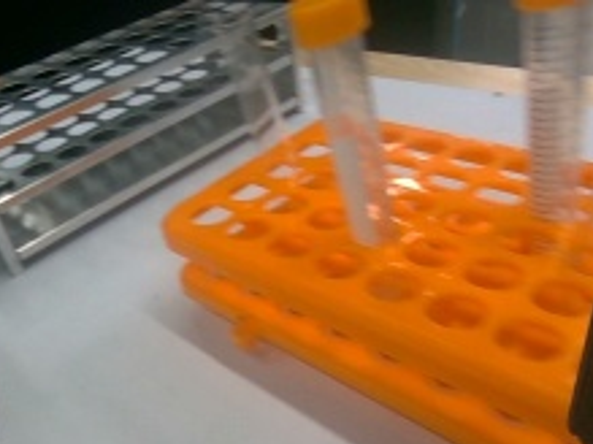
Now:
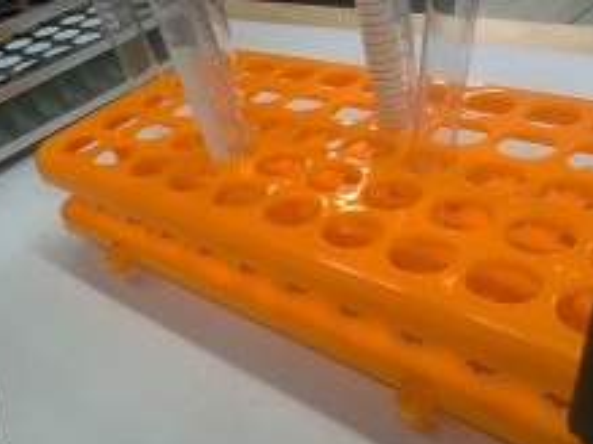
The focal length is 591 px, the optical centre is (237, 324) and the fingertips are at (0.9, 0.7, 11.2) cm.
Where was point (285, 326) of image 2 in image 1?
[439, 425]
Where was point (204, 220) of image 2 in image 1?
[338, 303]
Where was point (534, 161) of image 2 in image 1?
out of view
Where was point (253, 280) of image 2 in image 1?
[397, 370]
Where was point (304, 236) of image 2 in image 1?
[454, 331]
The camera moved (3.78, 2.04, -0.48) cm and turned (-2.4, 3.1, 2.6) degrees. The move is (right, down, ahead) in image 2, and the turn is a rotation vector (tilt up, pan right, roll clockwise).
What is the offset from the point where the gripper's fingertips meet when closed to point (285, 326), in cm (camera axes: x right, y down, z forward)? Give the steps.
Match in image 1: (439, 425)
Lens distortion: small
With the camera's turn undone = (439, 425) rotated by (2.4, -3.1, -2.6) degrees = (407, 390)
Parallax in x = 407 - 285 = 122 px
Pixels from centre = 407 - 237 = 170 px
Depth = (focal length * move right - pixels from centre * move ahead) / parallax = (591 * 3.78 - 170 * (-0.48)) / 122 = (2233.98 - (-81.6)) / 122 = 2315.58 / 122 = 19.0 cm
Right of the camera = (x - centre x) * depth / focal length = (285 - 237) * 19.0 / 591 = 1.5 cm
Down from the camera = (y - centre y) * depth / focal length = (326 - 324) * 19.0 / 591 = 0.1 cm
From the fingertips = (right, down, depth) - fingertips = (1.5, 0.1, 19.0) - (0.9, 0.7, 11.2) = (0.6, -0.6, 7.8) cm
Between the fingers? no
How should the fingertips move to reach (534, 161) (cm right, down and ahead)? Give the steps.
Match in image 1: out of view, so can't triangulate
Estimated depth ~ 18.4 cm
Right of the camera = (x - centre x) * depth / focal length = (534 - 237) * 18.4 / 591 = 9.2 cm
Down from the camera = (y - centre y) * depth / focal length = (161 - 324) * 18.4 / 591 = -5.1 cm
From the fingertips = (right, down, depth) - fingertips = (9.2, -5.1, 18.4) - (0.9, 0.7, 11.2) = (8.3, -5.8, 7.2) cm
Between the fingers? no
